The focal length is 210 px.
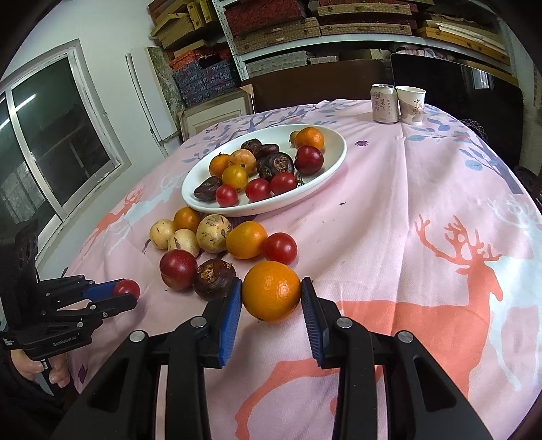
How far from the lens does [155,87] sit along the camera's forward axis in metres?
1.124

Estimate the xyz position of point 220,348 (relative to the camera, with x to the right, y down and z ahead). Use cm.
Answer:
(-2.0, 4.4, 6.8)

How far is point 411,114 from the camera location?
0.330m

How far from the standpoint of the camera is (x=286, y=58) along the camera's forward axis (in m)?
0.949

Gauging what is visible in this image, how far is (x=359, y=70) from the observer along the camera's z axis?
2.705 feet

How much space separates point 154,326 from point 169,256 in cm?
7.5

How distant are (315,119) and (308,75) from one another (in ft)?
2.593

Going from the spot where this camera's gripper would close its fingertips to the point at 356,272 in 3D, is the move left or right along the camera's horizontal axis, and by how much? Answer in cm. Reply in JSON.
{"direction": "right", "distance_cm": 6.3}

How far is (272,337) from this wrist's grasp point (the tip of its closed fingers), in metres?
0.039

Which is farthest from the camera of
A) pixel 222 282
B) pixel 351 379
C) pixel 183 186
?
pixel 183 186

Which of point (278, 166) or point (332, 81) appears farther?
point (332, 81)

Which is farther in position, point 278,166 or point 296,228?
point 278,166

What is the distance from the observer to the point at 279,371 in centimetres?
11.3

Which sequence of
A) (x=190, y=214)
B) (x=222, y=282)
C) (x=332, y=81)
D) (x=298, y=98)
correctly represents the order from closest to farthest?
(x=222, y=282), (x=190, y=214), (x=332, y=81), (x=298, y=98)

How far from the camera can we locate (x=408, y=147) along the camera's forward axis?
27.8 cm

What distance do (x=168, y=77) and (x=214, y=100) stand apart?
0.530m

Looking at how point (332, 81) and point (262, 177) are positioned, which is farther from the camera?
point (332, 81)

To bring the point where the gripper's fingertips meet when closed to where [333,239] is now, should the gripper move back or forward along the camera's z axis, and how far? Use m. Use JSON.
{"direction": "forward", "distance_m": 0.066}

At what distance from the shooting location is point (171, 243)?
21.3 centimetres

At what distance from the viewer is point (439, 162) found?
0.725 feet

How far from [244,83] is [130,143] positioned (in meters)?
0.873

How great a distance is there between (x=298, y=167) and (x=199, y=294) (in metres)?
0.192

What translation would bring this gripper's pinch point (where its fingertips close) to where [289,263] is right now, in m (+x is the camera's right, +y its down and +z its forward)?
(0.014, -0.008, 0.052)

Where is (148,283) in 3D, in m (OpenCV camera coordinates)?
(-0.151, 0.064, 0.218)

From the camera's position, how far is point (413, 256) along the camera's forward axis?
15.0cm

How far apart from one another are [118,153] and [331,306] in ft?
5.230

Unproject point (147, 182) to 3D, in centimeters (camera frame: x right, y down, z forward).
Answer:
(-32.9, -12.6, 47.1)
